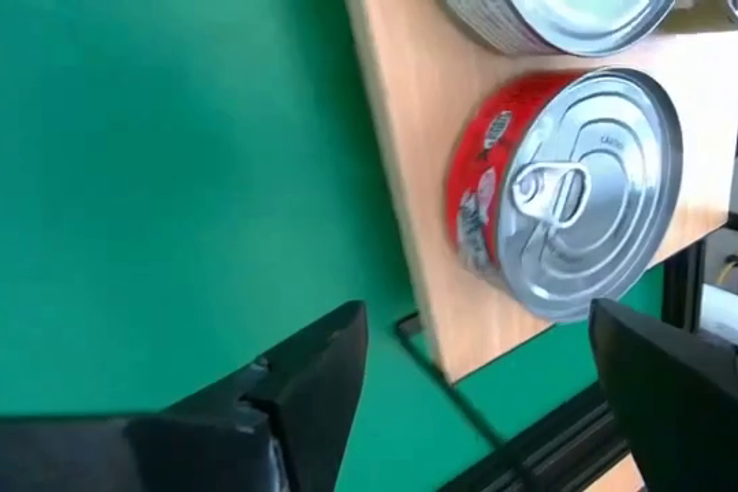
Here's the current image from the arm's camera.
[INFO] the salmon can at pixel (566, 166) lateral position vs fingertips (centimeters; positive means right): +3
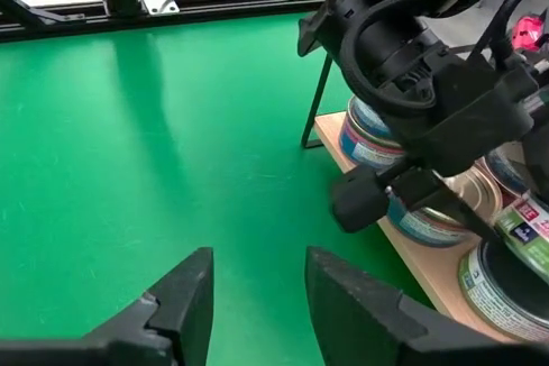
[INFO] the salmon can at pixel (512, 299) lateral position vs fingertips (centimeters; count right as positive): +20
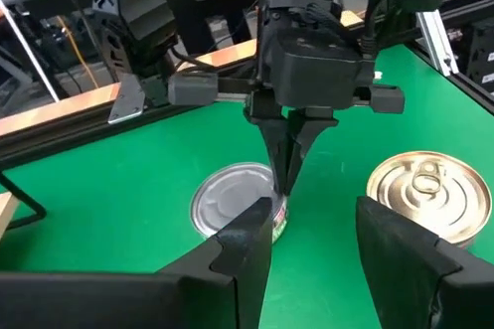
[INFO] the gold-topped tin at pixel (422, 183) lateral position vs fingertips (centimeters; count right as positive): +9
